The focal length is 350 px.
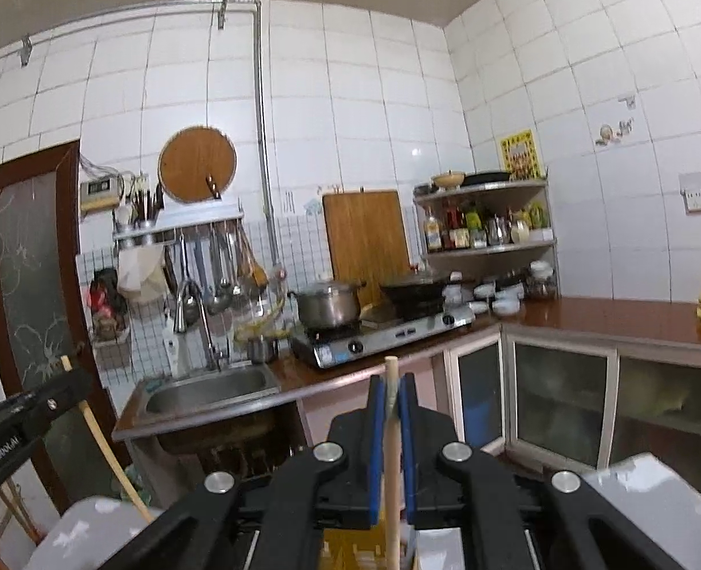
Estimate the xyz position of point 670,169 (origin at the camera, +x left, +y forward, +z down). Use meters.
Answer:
(-1.356, 0.985, -0.517)

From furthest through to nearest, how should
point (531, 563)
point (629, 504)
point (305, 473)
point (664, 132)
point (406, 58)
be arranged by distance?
point (406, 58) > point (664, 132) > point (629, 504) > point (305, 473) > point (531, 563)

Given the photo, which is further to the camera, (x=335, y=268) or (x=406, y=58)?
(x=406, y=58)

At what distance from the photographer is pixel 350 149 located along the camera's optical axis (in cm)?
175.6

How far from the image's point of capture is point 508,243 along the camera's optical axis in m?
1.68

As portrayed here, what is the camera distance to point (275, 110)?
5.188 feet

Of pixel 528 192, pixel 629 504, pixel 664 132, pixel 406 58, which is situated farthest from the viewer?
pixel 406 58

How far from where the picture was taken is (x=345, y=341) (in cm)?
120.7

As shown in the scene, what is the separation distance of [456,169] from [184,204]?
61.81 inches

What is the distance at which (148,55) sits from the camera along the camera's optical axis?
1.28 m

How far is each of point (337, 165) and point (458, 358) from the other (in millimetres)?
1099

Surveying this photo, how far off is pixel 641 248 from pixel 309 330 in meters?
1.53

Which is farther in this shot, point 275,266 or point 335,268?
point 335,268

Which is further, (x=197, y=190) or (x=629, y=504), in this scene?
(x=197, y=190)

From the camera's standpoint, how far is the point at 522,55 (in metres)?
1.54

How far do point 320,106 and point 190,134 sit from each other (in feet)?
2.25

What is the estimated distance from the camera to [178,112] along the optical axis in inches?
54.62

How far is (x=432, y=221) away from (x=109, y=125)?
177.1 cm

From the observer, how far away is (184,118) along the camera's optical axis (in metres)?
1.40

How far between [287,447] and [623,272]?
1.74 m

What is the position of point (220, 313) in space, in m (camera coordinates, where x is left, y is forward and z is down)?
(0.560, 1.446, 0.120)

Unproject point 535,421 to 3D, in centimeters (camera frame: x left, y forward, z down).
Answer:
(-80.6, 132.7, 60.9)

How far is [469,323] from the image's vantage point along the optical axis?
146.2 cm
